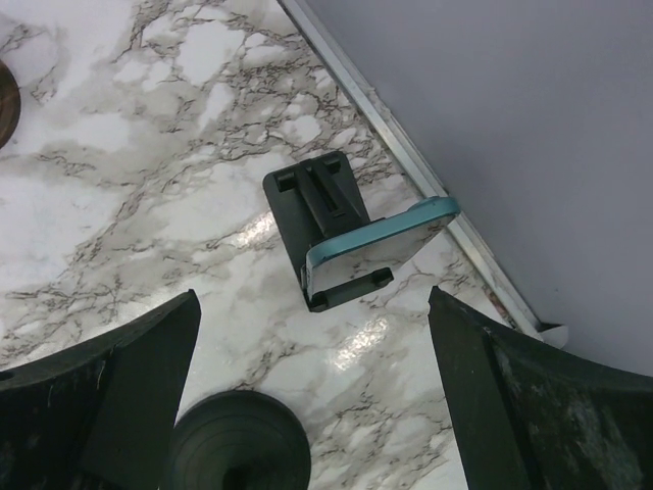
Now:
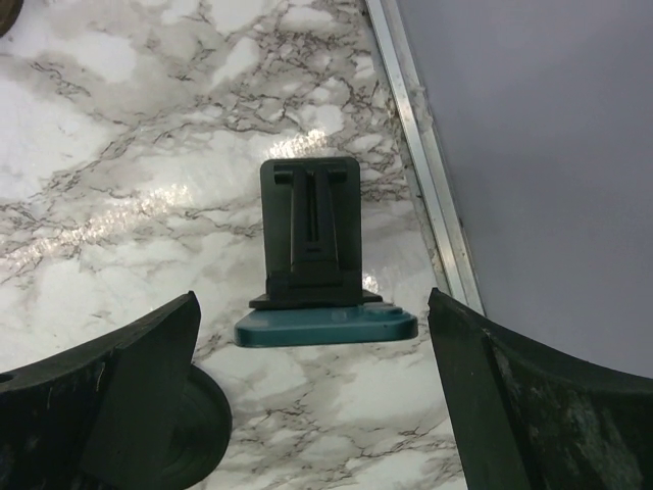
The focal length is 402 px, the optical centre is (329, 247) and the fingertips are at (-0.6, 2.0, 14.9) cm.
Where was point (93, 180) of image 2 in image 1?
[114, 242]
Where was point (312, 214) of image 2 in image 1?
[325, 195]
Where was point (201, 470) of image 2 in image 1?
out of view
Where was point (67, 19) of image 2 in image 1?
[62, 112]
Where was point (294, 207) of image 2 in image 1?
[307, 194]
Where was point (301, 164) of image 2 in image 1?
[298, 166]
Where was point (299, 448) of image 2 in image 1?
[380, 443]
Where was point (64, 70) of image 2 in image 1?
[68, 154]
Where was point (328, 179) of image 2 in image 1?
[326, 168]
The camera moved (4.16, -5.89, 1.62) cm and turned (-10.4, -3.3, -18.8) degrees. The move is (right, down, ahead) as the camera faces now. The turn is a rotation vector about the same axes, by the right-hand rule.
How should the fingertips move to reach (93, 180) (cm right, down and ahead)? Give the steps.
Same point in image 1: (114, 242)
Lens distortion: small
With the camera's turn undone = (114, 242) rotated by (10.4, 3.3, 18.8) degrees = (161, 104)
Parallax in y = 104 − 180 = -76 px
Pixels from centre = 104 − 247 = -143 px
Depth = (focal length × move down − pixels from centre × move ahead) / parallax = (402 × (-5.89) − (-143) × 1.62) / (-76) = (-2367.78 − (-231.66)) / (-76) = -2136.12 / (-76) = 28.1 cm
Right of the camera ≈ -16.7 cm
Down from the camera ≈ -4.8 cm
Offset = (right, down, depth) − fingertips = (-16.7, -4.8, 28.1) − (-0.6, 2.0, 14.9) = (-16.1, -6.8, 13.2) cm
Between the fingers? no
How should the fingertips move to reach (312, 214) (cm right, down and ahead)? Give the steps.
Same point in image 1: (325, 195)
Lens distortion: small
With the camera's turn undone = (325, 195) rotated by (10.4, 3.3, 18.8) degrees = (378, 125)
Parallax in y = 125 − 214 = -89 px
Pixels from centre = 125 − 247 = -122 px
Depth = (focal length × move down − pixels from centre × move ahead) / parallax = (402 × (-5.89) − (-122) × 1.62) / (-89) = (-2367.78 − (-197.64)) / (-89) = -2170.14 / (-89) = 24.4 cm
Right of the camera = (x − centre x) × depth / focal length = (312 − 329) × 24.4 / 402 = -1.0 cm
Down from the camera = (y − centre y) × depth / focal length = (214 − 247) × 24.4 / 402 = -2.0 cm
Offset = (right, down, depth) − fingertips = (-1.0, -2.0, 24.4) − (-0.6, 2.0, 14.9) = (-0.4, -4.0, 9.5) cm
Between the fingers? no
